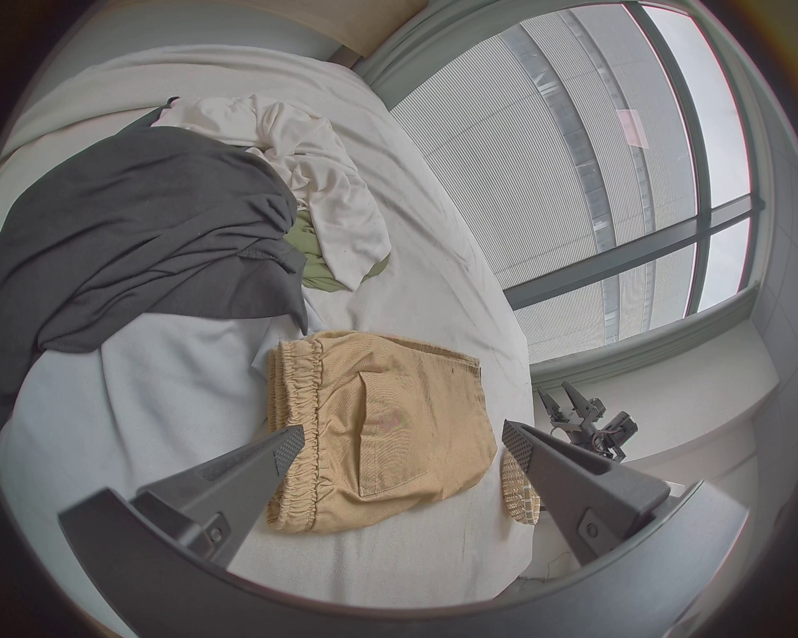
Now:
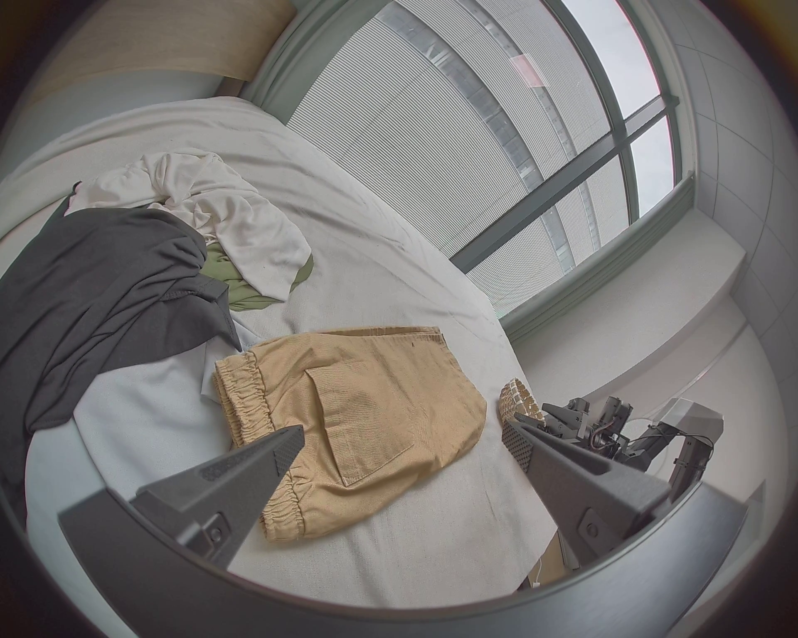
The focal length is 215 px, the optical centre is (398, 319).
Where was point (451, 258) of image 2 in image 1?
[505, 291]
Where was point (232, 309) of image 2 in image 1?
[303, 285]
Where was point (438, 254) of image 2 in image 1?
[495, 284]
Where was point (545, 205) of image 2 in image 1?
[610, 271]
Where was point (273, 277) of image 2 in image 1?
[350, 263]
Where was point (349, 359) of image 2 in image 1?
[399, 371]
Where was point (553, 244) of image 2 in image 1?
[604, 308]
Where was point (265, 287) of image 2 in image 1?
[340, 272]
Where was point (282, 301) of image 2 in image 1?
[351, 290]
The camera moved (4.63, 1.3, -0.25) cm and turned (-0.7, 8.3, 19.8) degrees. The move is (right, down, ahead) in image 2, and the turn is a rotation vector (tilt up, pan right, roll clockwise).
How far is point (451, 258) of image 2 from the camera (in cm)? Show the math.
In image 1: (505, 291)
Lens distortion: too large to triangulate
Estimated depth: about 150.5 cm
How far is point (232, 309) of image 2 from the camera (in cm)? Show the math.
In image 1: (303, 285)
Lens distortion: too large to triangulate
Estimated depth: about 20.7 cm
